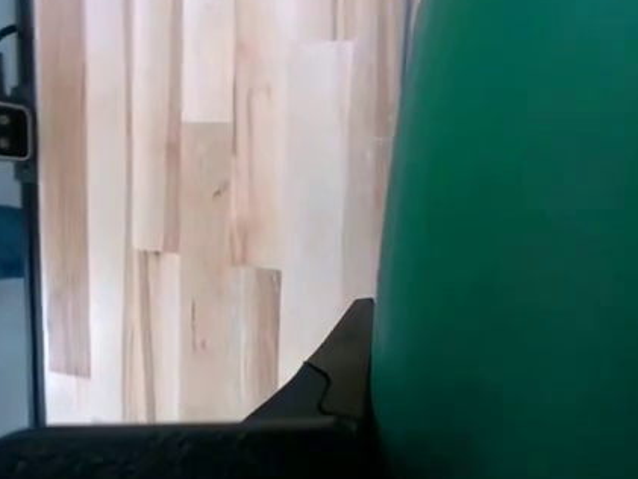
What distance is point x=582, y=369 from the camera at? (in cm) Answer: ~4.9 cm
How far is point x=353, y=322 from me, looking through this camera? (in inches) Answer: ~3.6 in
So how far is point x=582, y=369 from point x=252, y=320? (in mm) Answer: ~341 mm
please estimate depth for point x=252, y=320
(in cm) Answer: ~37.8 cm
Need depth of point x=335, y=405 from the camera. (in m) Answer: ~0.062 m
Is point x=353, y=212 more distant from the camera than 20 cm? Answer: yep
